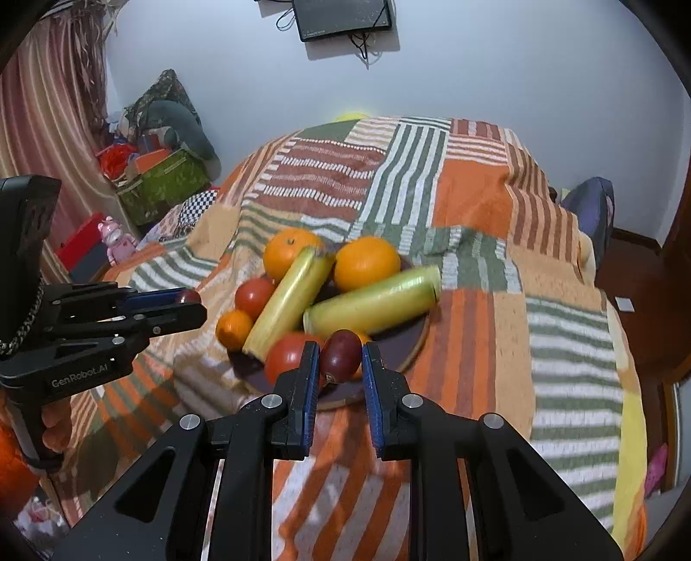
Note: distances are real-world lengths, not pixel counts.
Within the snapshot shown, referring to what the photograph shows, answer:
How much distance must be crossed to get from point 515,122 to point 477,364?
122.7cm

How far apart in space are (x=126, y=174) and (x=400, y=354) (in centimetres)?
164.3

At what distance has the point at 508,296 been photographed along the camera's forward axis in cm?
21.8

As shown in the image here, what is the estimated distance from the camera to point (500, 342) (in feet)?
0.62

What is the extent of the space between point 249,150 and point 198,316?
1459mm

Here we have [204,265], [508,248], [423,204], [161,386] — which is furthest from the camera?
[204,265]

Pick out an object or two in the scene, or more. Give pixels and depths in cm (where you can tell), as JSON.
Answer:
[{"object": "plate", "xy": [410, 340], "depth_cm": 19.7}, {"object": "dark screen", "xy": [343, 15]}]

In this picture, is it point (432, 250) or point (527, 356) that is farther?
point (432, 250)

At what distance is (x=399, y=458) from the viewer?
0.208 feet

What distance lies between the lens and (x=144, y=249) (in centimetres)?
40.9

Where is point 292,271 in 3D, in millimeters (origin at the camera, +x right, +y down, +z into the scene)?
(-38, -12, 222)

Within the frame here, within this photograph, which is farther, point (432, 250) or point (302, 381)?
point (432, 250)

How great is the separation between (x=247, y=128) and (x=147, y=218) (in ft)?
2.56

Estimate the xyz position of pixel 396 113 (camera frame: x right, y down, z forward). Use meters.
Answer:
(0.264, -0.774, 0.997)

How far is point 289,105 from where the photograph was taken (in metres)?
1.08

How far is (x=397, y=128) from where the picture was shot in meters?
0.46

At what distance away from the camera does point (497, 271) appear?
9.52 inches

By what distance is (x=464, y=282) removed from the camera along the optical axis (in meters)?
0.24
